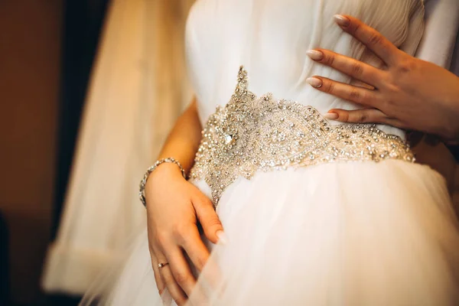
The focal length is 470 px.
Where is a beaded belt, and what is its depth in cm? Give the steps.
Position in the image: (281, 140)
Edges: (201, 140), (400, 138)
Size in the image = sqrt((400 - 201)^2 + (140 - 138)^2) = 199 px
Actual size ≈ 23.0 cm
Distance = focal length * actual size / size in the image = 470 * 23.0 / 199 = 54.3 cm
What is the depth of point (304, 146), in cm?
53.0
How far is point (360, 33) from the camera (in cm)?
53.3
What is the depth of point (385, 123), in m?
0.56
